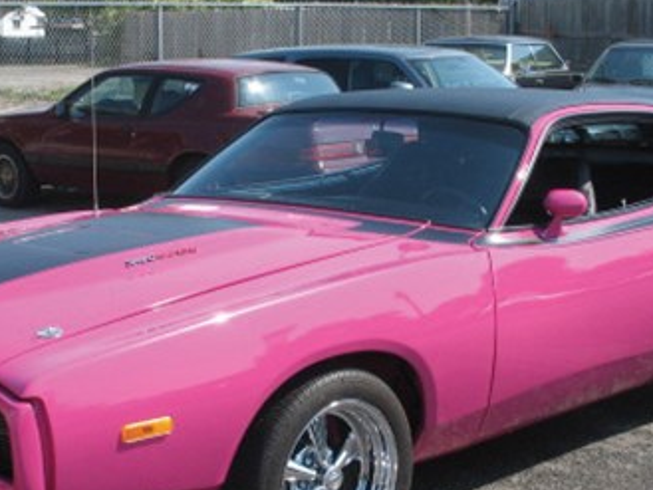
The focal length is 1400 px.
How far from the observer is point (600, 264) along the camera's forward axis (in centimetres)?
509

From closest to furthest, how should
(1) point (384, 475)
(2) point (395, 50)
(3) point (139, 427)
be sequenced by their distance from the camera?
(3) point (139, 427), (1) point (384, 475), (2) point (395, 50)

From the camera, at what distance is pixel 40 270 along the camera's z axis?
14.2 feet

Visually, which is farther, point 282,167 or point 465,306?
point 282,167

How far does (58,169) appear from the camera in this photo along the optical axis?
1278 centimetres

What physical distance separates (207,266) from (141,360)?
67cm

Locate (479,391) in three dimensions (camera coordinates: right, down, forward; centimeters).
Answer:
(50, 48, 462)

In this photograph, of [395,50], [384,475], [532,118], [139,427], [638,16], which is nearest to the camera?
[139,427]

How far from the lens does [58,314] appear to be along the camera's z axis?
12.8ft

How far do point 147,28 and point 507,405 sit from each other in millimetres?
25379

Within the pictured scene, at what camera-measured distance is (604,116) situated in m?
5.65

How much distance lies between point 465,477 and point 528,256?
1.00 m

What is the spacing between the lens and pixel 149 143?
39.4 feet

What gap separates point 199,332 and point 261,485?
48 centimetres

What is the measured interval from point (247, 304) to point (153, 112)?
8.31 meters

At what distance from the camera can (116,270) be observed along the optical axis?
4298mm

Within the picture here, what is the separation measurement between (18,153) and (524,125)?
28.6ft

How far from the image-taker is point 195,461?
3799 mm

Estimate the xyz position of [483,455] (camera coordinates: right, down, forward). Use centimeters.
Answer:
(63, 85, 562)

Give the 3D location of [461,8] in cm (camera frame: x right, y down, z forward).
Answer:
(231, -404, 2409)

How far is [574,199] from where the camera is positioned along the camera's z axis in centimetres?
481

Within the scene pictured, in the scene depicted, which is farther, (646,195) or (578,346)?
(646,195)

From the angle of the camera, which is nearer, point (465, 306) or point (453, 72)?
point (465, 306)
